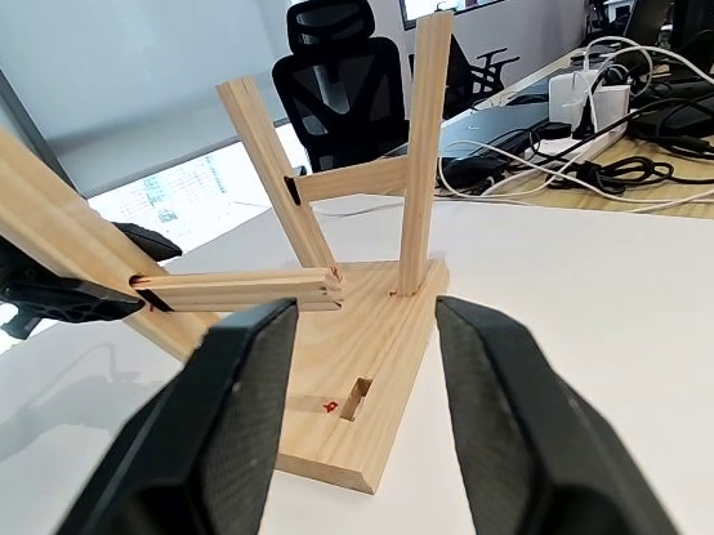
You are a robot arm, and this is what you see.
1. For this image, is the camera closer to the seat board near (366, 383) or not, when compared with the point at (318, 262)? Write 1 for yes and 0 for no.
1
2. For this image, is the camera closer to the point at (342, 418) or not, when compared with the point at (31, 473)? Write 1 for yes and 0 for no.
1
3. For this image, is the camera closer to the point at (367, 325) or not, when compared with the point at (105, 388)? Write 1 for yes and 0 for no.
1
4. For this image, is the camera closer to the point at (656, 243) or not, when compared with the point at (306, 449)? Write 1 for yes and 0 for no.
0
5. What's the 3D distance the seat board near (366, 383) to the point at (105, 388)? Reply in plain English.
Estimated: 0.297 meters.
